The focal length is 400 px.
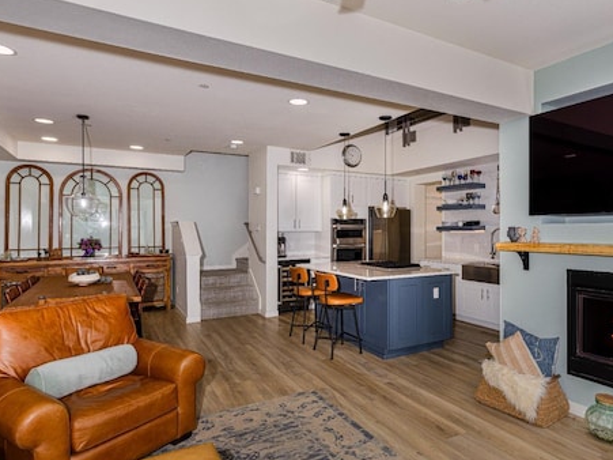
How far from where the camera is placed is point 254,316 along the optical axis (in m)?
6.50

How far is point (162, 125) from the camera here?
17.0 feet

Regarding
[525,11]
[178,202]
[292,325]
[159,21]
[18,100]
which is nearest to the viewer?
[159,21]

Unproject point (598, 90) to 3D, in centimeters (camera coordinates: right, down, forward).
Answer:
(224, -107, 290)

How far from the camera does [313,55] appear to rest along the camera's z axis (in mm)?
2417

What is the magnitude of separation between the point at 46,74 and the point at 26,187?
4153 millimetres

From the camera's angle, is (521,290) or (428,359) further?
(428,359)

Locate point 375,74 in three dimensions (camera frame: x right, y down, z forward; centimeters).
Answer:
(46, -102, 260)

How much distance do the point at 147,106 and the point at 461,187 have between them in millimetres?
4621

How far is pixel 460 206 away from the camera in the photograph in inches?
244

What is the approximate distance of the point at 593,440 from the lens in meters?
2.61

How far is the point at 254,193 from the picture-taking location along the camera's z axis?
6904 mm

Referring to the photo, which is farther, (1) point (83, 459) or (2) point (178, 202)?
(2) point (178, 202)

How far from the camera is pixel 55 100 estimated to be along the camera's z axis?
417 cm

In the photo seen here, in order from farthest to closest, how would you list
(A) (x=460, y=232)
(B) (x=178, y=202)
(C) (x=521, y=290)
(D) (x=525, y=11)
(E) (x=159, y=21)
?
(B) (x=178, y=202)
(A) (x=460, y=232)
(C) (x=521, y=290)
(D) (x=525, y=11)
(E) (x=159, y=21)

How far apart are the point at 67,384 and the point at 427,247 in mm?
6205

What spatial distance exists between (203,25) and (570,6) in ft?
7.11

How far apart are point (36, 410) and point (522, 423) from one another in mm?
3060

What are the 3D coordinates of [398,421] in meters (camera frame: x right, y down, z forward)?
(0.70, 1.42, 2.94)

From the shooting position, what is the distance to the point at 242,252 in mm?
8099

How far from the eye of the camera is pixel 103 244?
23.7 feet

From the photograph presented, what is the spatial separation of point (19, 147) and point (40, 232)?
1426mm

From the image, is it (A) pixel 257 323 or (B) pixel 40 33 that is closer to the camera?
(B) pixel 40 33
